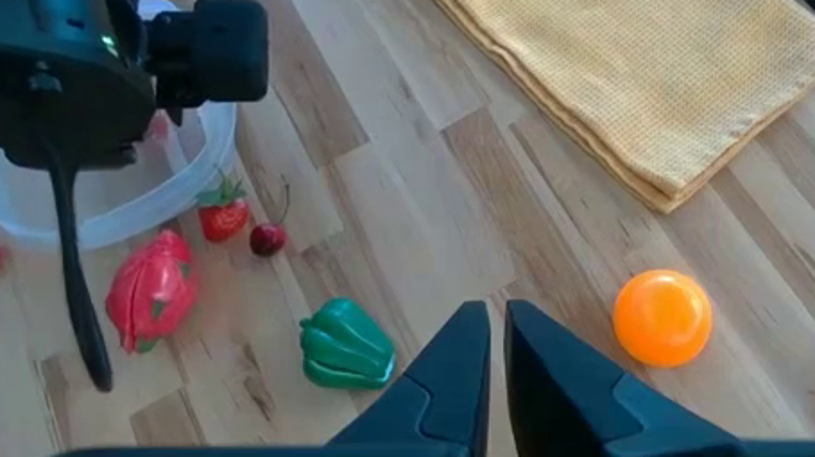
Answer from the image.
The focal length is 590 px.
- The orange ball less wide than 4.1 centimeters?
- no
